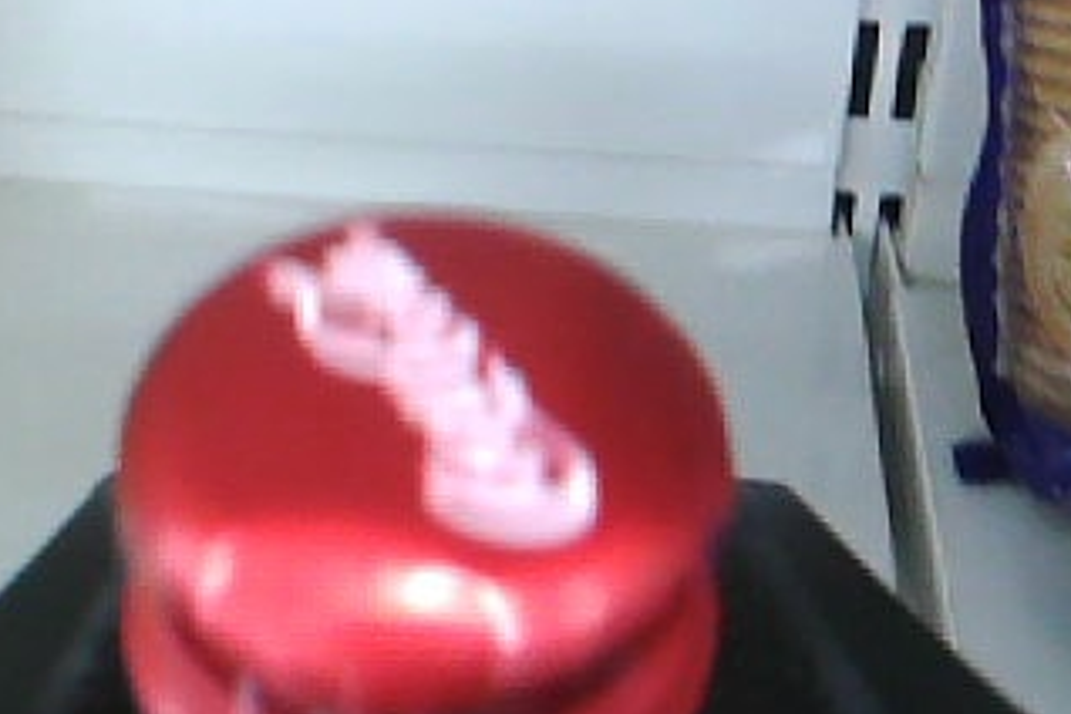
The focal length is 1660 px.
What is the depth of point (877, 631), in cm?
9.4
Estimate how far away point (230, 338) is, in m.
0.082
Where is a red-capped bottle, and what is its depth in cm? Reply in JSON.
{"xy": [432, 486], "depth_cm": 7.4}
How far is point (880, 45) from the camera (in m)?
0.415
